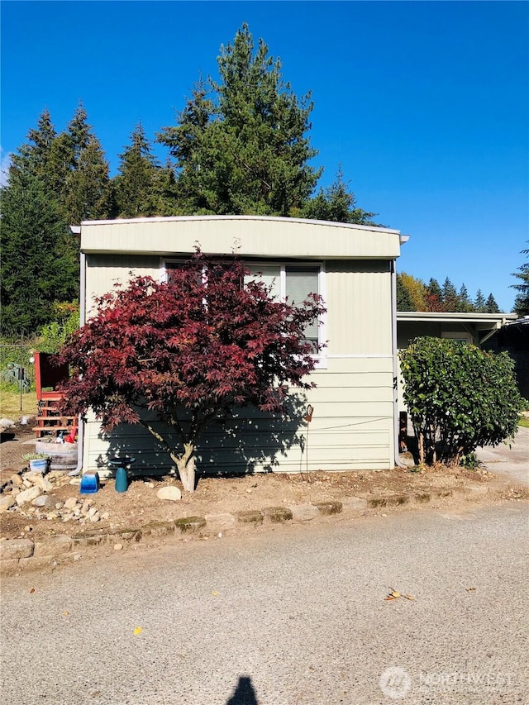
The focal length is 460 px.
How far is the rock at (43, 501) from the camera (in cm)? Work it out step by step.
Endpoints: (32, 502), (57, 499)
Actual span ≈ 27.1 cm
Span in the image = √((57 − 32)² + (502 − 499)²) = 25 px
Depth = focal length × actual span ÷ span in the image = 460 × 27.1 ÷ 25 = 498.6 cm
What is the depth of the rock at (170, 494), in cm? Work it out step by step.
Endpoints: (156, 493), (181, 496)
Actual span ≈ 27.3 cm
Span in the image = √((181 − 156)² + (496 − 493)²) = 25 px
Depth = focal length × actual span ÷ span in the image = 460 × 27.3 ÷ 25 = 502.3 cm
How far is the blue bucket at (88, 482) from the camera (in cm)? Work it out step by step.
Endpoints: (89, 472), (89, 494)
Actual span ≈ 24.3 cm
Span in the image = 494 − 472 = 22 px
Depth = focal length × actual span ÷ span in the image = 460 × 24.3 ÷ 22 = 508.1 cm
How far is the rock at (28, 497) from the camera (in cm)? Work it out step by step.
Endpoints: (15, 501), (41, 489)
Actual span ≈ 29.8 cm
Span in the image = √((41 − 15)² + (501 − 489)²) = 29 px
Depth = focal length × actual span ÷ span in the image = 460 × 29.8 ÷ 29 = 472.7 cm
